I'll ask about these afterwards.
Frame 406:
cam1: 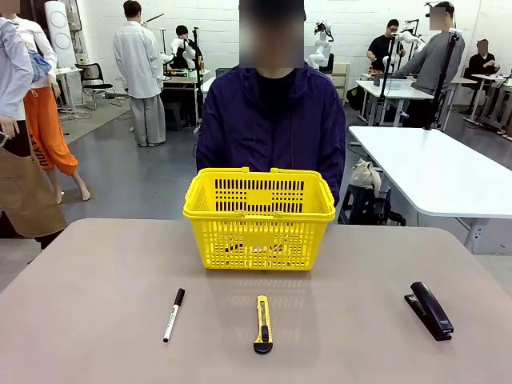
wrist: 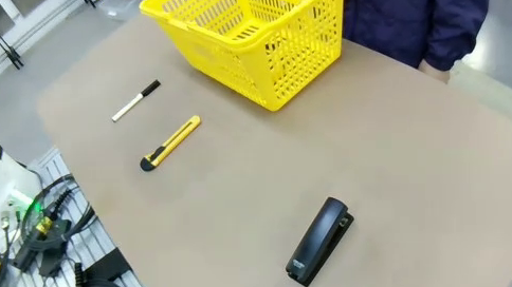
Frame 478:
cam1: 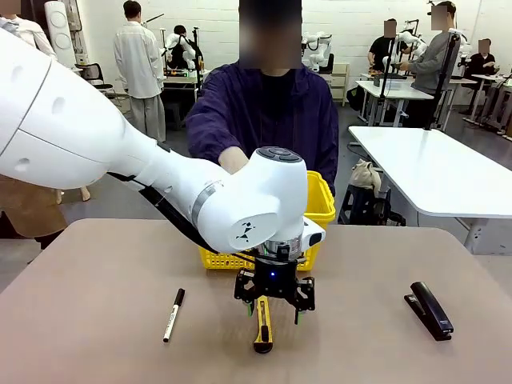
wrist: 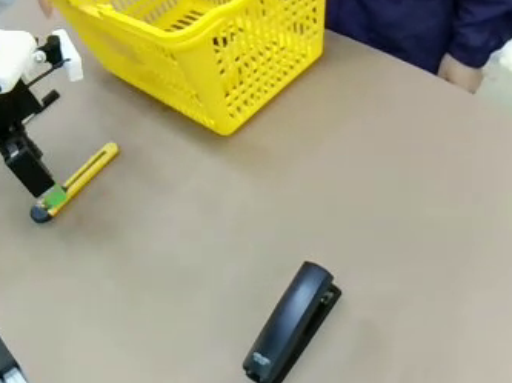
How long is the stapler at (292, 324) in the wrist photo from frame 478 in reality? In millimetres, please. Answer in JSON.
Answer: {"value_mm": 117}
